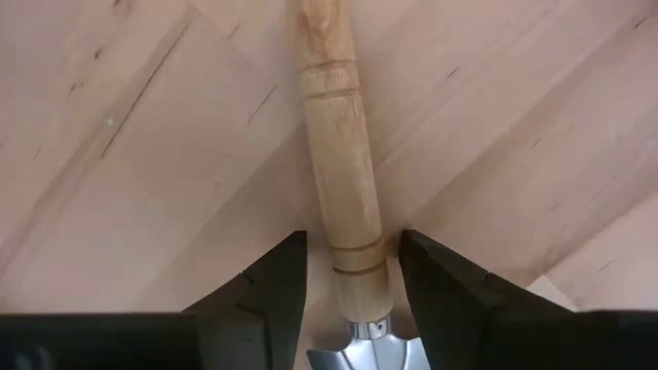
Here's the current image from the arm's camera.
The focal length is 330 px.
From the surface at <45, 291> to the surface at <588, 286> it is 18.9 centimetres.
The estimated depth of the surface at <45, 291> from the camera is 12.0 centimetres.
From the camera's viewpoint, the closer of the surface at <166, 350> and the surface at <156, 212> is the surface at <166, 350>.
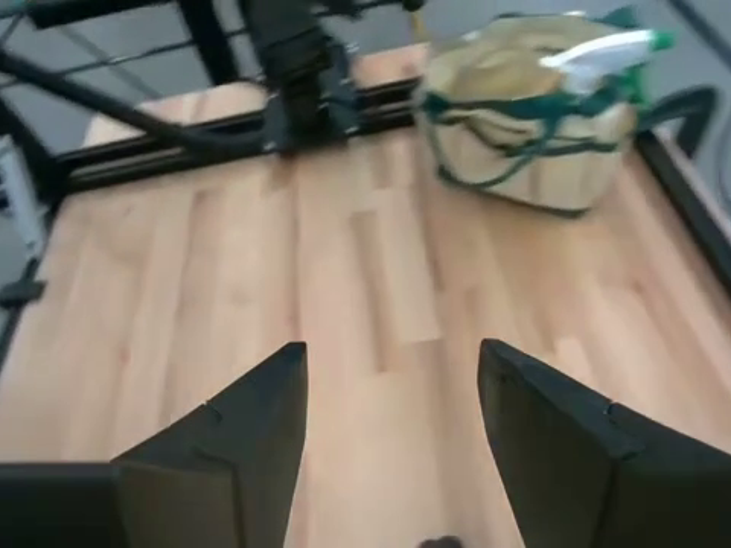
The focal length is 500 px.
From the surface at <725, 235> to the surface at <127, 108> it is 65.5 centimetres.
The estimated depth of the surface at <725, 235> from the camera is 46.3 centimetres.
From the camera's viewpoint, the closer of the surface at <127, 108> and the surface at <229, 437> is the surface at <229, 437>.
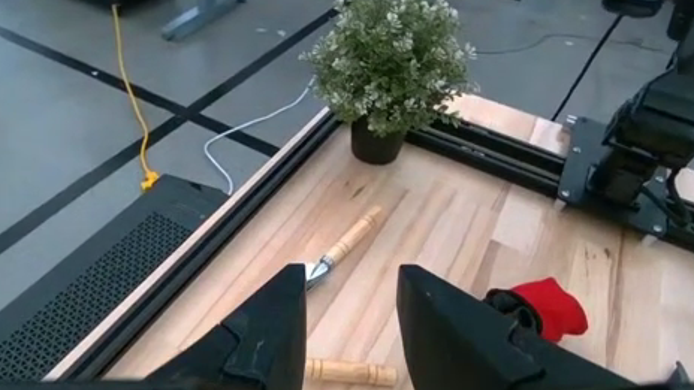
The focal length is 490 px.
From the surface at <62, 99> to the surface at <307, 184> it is 195.1 centimetres.
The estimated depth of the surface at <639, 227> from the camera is 59.6 centimetres.
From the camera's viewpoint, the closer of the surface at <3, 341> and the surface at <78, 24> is the surface at <3, 341>.
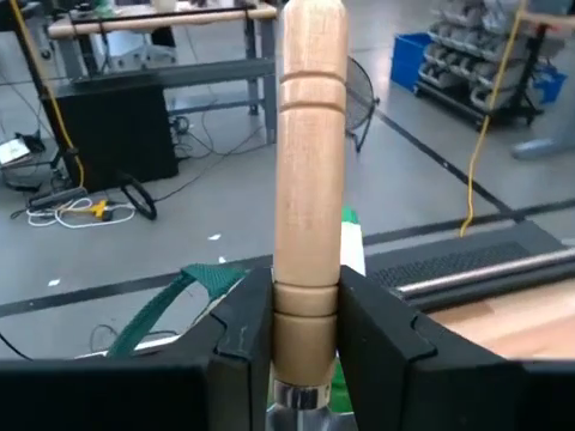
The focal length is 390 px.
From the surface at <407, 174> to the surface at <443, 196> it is 29.3 centimetres.
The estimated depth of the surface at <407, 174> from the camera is 238.6 centimetres.
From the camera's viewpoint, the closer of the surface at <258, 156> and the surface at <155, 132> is the surface at <155, 132>.
